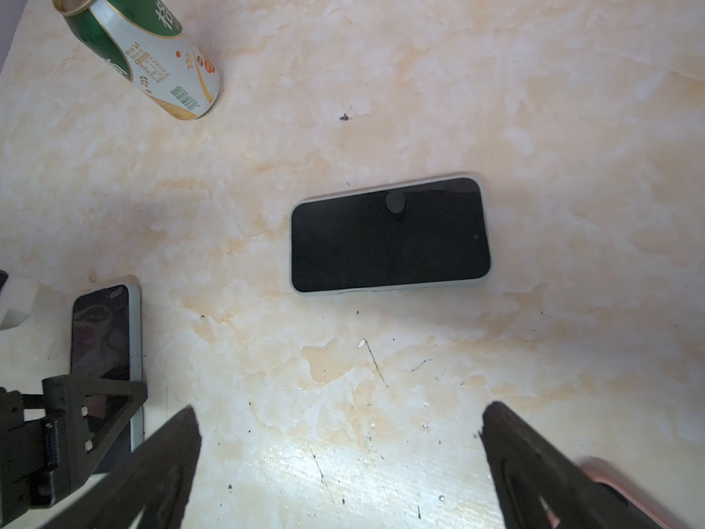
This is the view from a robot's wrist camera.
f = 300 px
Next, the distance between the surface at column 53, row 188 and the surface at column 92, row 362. 0.213 m.
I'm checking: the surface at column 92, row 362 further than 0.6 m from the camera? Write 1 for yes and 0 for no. 0
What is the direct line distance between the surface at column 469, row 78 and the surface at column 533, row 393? 0.222 m.
